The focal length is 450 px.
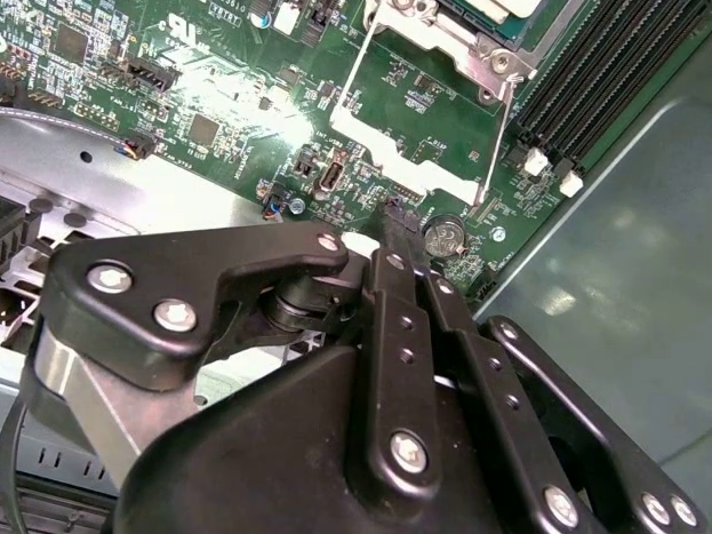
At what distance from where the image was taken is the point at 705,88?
0.567 feet

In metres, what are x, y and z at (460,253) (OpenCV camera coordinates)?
(0.052, -0.007, 0.228)

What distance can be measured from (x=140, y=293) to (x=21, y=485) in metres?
0.199

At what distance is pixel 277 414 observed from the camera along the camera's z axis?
2.66 inches

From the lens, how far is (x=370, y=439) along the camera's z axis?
6.3cm

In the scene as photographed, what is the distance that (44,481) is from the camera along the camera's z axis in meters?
0.203

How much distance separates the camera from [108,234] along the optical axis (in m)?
0.239

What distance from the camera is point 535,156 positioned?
187 mm

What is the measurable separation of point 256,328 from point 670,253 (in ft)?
0.475

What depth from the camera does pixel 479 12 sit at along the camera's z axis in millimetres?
168

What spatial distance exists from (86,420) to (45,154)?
20.1 centimetres

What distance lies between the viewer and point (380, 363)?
7.9cm

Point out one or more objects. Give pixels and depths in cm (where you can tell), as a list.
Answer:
- coin battery (447, 234): 22.2 cm
- thin wire locking lever (498, 141)
- silver cpu cover (449, 40): 17.3 cm

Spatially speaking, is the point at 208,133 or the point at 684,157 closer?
the point at 684,157

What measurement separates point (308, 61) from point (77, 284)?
0.147m

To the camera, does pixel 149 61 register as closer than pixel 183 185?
Yes

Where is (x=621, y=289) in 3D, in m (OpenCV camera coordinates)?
(0.101, 0.009, 0.170)

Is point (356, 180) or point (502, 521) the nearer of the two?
point (502, 521)
